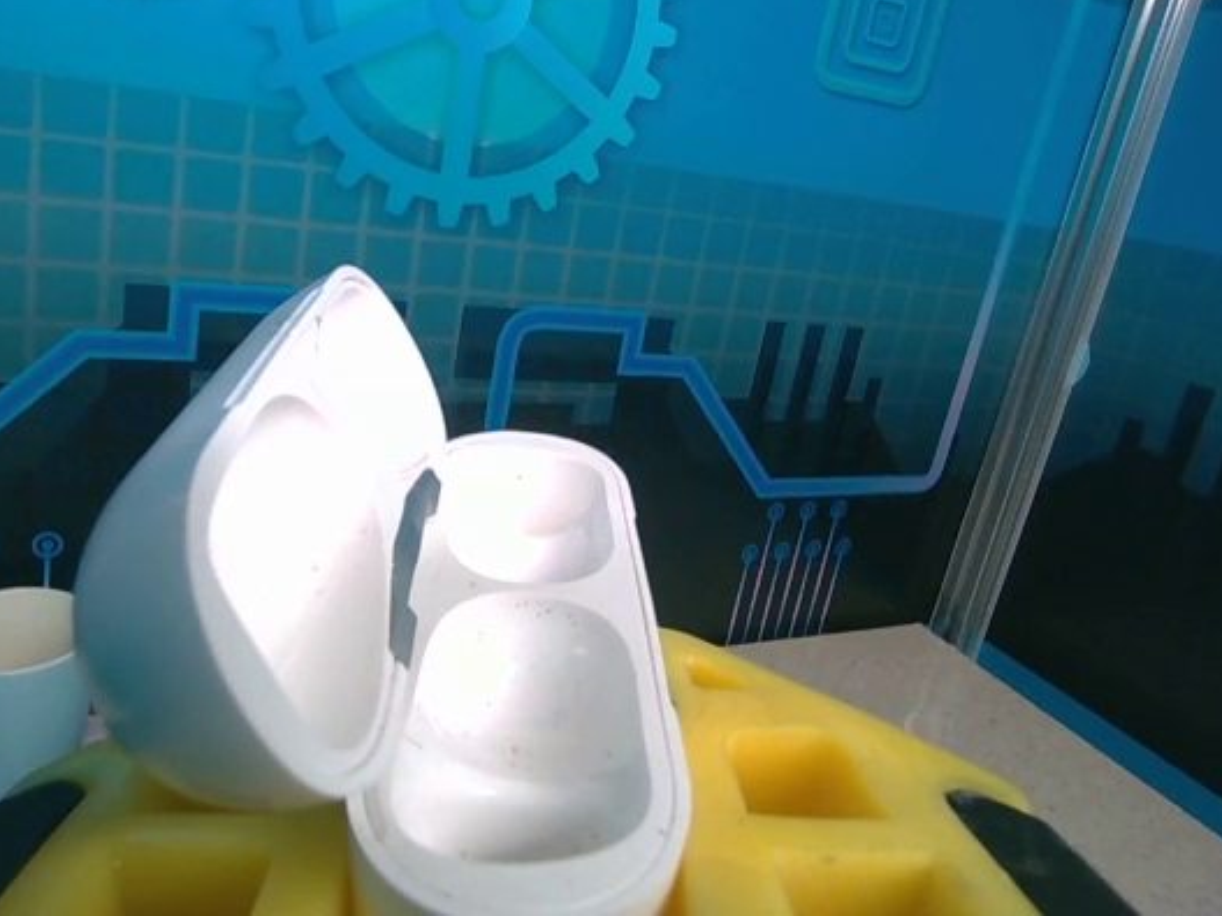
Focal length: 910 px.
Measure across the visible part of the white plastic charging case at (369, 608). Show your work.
True size ≈ 4.1 cm
Opposite edges: (156, 446), (682, 845)
Apparent size = sqrt((682 - 156)^2 + (845 - 446)^2) = 660 px
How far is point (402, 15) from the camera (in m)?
0.544
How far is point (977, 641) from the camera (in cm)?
89.5
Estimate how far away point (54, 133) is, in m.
0.490
